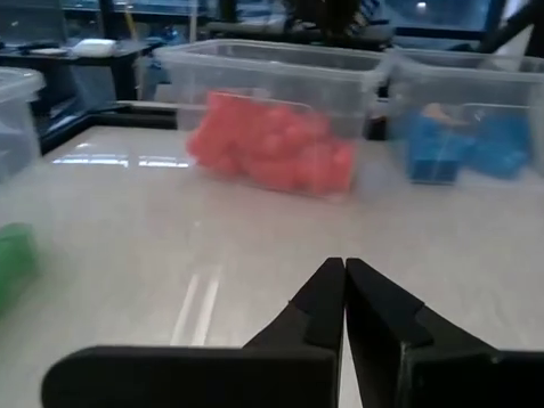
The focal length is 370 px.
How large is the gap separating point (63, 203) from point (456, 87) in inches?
17.74

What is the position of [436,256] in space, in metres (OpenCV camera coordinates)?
(0.156, 0.050, 0.338)

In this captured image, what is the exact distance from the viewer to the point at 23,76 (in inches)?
10.75

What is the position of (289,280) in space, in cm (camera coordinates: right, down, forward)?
(1.5, 6.4, 30.8)

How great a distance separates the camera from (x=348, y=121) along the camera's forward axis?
0.394 metres

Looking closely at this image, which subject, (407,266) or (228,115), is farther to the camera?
(228,115)

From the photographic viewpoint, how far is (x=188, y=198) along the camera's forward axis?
1.406 ft

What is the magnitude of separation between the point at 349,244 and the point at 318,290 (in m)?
0.283

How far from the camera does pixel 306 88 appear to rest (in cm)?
38.7

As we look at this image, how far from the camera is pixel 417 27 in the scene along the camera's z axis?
2990 mm

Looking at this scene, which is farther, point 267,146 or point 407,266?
point 267,146

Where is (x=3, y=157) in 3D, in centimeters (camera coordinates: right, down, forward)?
(-18.5, -3.2, 26.9)

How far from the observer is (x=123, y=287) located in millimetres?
299

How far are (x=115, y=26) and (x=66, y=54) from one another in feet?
4.860

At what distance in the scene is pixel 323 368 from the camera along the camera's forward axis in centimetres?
3.5

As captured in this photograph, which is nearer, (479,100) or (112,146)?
(479,100)

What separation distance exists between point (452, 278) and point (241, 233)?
0.200m

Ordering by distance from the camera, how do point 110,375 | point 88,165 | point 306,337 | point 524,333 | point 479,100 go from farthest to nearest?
point 88,165 → point 479,100 → point 524,333 → point 306,337 → point 110,375

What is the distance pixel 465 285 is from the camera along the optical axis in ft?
0.994

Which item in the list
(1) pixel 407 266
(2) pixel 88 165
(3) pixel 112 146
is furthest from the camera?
(3) pixel 112 146

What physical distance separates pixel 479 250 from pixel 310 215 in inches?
6.83

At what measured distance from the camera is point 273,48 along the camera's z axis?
1.826 feet

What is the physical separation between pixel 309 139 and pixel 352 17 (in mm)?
161
